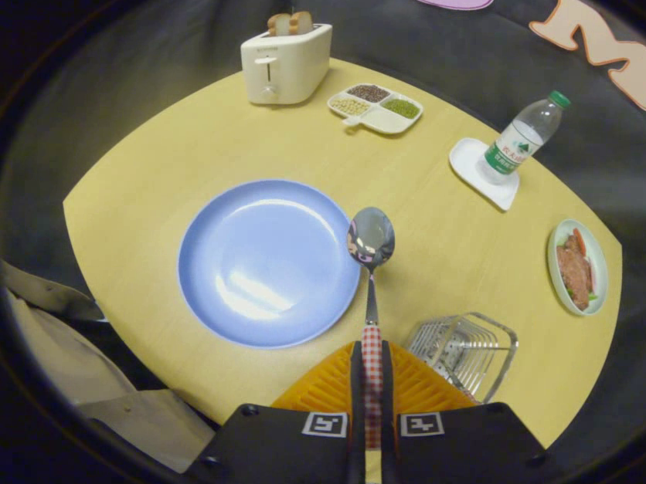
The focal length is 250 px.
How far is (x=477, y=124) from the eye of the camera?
0.420 metres

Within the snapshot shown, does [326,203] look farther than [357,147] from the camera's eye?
No

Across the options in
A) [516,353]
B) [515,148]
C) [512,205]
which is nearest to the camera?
[516,353]

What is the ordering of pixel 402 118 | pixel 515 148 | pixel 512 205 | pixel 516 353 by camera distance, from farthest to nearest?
pixel 402 118, pixel 512 205, pixel 515 148, pixel 516 353

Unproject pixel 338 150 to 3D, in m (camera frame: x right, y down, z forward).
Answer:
(0.019, -0.160, 0.366)

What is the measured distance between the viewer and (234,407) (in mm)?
224

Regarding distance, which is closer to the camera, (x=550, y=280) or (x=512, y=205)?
(x=550, y=280)

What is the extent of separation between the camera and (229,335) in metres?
0.241

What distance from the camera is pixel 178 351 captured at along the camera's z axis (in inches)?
9.83

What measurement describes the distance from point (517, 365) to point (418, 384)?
28.6cm

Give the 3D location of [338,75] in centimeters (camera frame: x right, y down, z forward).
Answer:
(0.8, -44.8, 47.2)

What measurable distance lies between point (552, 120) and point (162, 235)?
1.866 ft

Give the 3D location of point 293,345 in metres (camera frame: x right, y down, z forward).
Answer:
(-0.034, 0.115, 0.230)

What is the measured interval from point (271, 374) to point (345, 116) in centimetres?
44.8

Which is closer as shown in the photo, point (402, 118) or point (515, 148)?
point (515, 148)

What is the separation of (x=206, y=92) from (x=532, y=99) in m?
0.742

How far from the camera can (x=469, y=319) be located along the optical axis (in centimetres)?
26.2

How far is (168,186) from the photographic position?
0.340 m

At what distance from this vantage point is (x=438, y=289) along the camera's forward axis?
0.279 meters

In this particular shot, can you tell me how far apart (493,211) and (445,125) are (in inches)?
9.01

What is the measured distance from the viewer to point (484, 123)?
45.9cm

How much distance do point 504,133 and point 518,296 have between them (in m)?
0.283

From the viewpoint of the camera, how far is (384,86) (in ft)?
1.501
